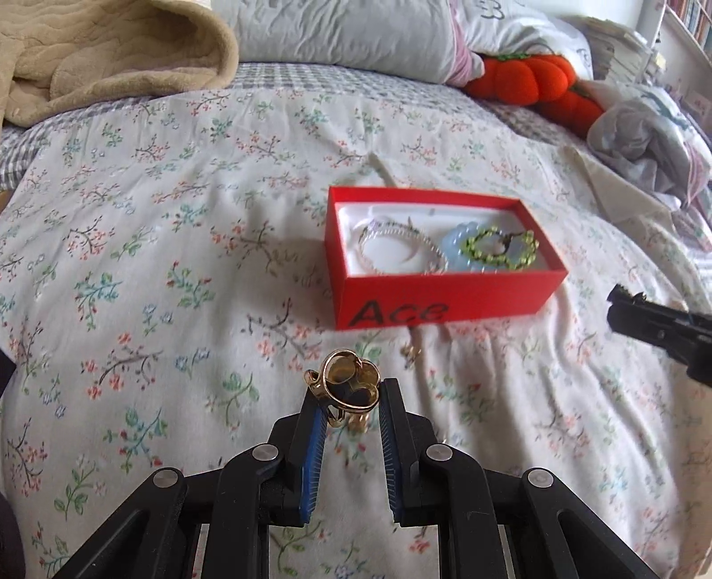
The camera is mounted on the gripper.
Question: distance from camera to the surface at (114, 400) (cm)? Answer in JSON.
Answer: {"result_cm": 15.7}

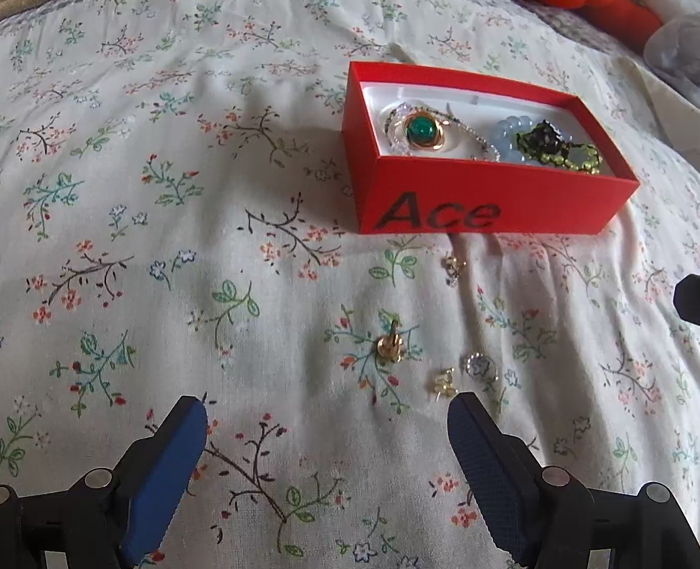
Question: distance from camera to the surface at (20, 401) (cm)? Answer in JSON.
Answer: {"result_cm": 12.1}

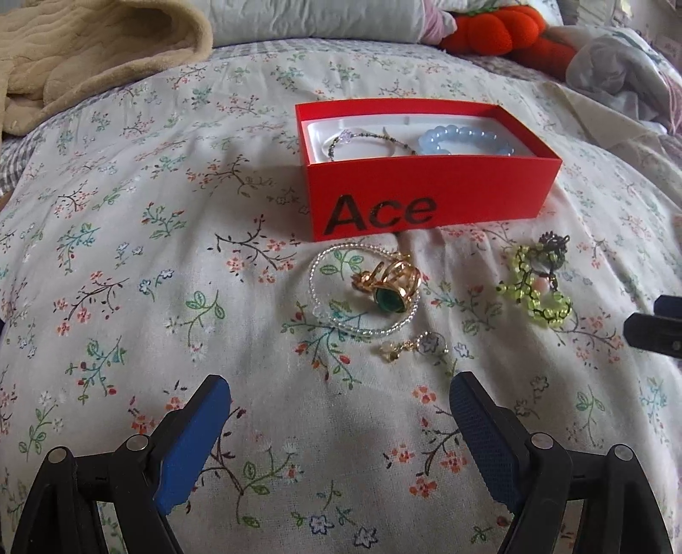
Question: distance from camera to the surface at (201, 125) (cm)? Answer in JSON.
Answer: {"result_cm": 32.5}

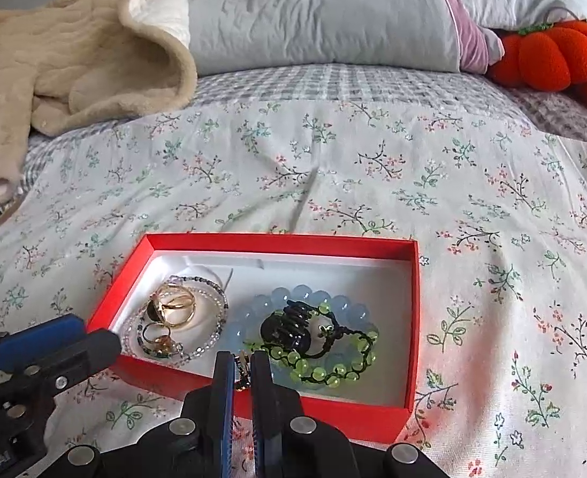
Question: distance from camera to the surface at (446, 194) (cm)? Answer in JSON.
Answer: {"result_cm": 31.9}

